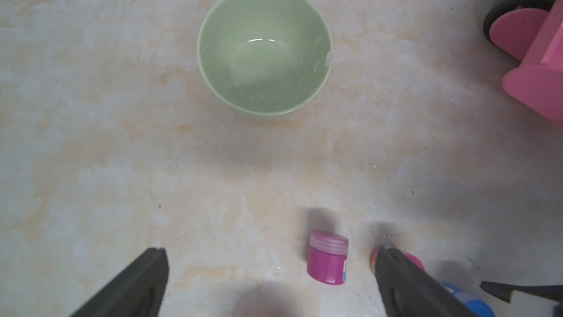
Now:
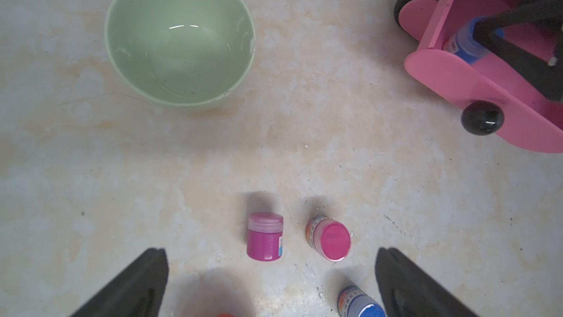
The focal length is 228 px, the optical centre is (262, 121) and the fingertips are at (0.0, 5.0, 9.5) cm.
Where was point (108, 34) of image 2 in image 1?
[200, 45]
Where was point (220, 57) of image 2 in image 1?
[292, 70]
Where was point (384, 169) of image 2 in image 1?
[466, 202]
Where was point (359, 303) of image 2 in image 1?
out of view
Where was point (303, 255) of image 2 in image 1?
[366, 285]
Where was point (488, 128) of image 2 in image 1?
out of view
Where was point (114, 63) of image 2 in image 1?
[202, 71]
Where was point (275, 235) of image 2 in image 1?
[340, 258]
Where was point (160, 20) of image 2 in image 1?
[241, 34]
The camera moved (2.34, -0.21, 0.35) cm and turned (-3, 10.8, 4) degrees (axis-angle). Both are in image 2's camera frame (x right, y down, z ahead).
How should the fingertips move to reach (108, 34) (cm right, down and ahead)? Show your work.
Same point in image 1: (200, 45)
Lens distortion: small
Without the rotation = (200, 45) rotated by (3, -10.8, -4) degrees = (143, 32)
Shift in x = 143 − 108 = 35 px
Pixels from centre = 143 − 262 = -119 px
Depth = (focal length × move right − pixels from centre × move ahead) / shift = (228 × 2.34 − (-119) × 0.35) / 35 = (533.52 − (-41.65)) / 35 = 575.17 / 35 = 16.4 cm
Right of the camera ≈ -11.1 cm
Down from the camera ≈ -5.9 cm
From the fingertips = (right, down, depth) − fingertips = (-11.1, -5.9, 16.4) − (0.0, 5.0, 9.5) = (-11.1, -10.9, 6.9) cm
If I closed now, would that point be between the fingertips? no
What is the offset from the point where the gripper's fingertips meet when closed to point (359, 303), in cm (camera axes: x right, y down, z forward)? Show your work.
Same point in image 1: out of view, so can't triangulate
Estimated depth ≈ 21.2 cm
Right of the camera ≈ 8.9 cm
Down from the camera ≈ 15.8 cm
From the fingertips = (right, down, depth) − fingertips = (8.9, 15.8, 21.2) − (0.0, 5.0, 9.5) = (8.9, 10.8, 11.7) cm
If I closed now, would that point be between the fingertips? no
